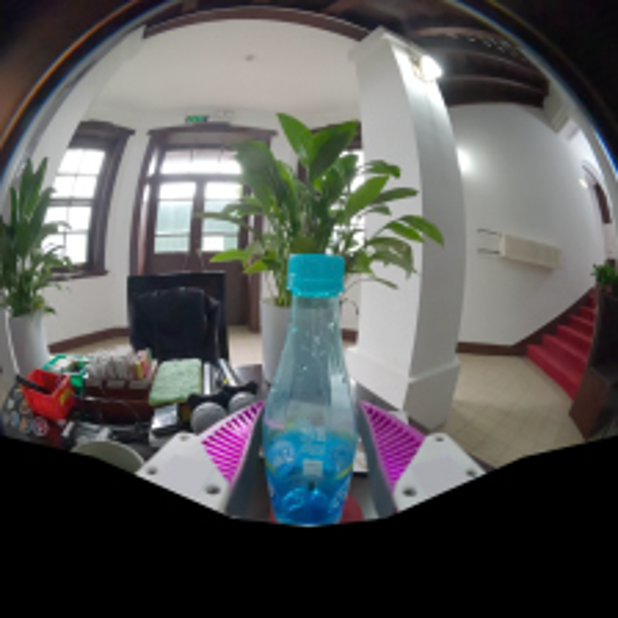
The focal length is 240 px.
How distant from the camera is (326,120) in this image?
9.103ft

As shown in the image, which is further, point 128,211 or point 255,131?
point 255,131

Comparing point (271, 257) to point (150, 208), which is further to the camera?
point (150, 208)

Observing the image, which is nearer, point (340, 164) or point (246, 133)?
point (340, 164)

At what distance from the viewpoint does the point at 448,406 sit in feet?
3.886

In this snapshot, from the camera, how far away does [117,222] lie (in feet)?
7.538

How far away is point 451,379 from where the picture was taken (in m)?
1.125

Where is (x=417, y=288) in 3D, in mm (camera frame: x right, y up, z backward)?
(457, 82, -954)

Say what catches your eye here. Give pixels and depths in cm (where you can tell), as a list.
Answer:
- leafy potted plant (326, 200): 43.7 cm
- cluttered bench (111, 401)
- clear water bottle (310, 401)

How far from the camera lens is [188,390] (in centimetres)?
31.3

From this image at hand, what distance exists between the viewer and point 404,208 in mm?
955

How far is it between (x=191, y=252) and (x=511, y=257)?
166.77 inches

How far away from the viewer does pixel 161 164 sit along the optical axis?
101.91 inches

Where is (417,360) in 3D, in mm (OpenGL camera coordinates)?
(494, -241, -1015)

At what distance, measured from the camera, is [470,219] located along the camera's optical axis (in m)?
2.277

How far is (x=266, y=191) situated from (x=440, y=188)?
0.968m

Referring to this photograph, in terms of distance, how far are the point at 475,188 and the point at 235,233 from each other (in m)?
3.389

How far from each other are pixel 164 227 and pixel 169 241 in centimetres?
23.4
